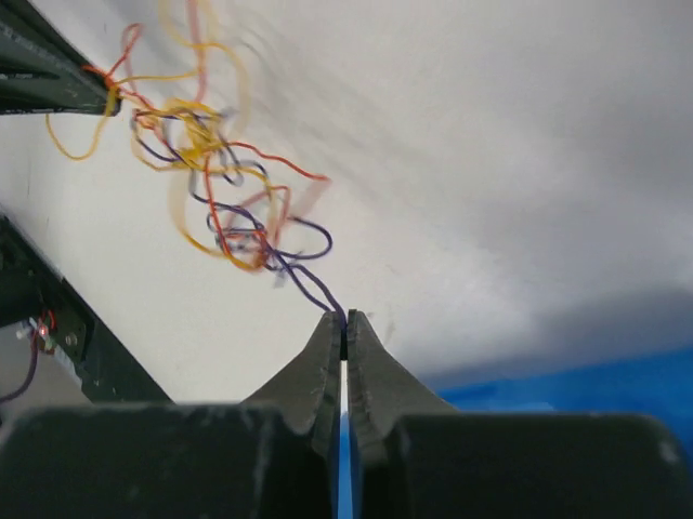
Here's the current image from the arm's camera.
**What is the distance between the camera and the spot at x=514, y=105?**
~8.7 inches

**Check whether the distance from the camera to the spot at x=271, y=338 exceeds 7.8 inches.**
yes

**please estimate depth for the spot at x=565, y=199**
~8.7 inches

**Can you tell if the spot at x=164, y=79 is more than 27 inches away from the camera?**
no

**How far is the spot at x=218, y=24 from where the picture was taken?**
~12.0 inches

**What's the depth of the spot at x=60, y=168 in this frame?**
~18.0 inches

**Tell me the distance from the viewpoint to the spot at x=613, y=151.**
~8.1 inches

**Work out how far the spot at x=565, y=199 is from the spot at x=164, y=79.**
~11.4 inches

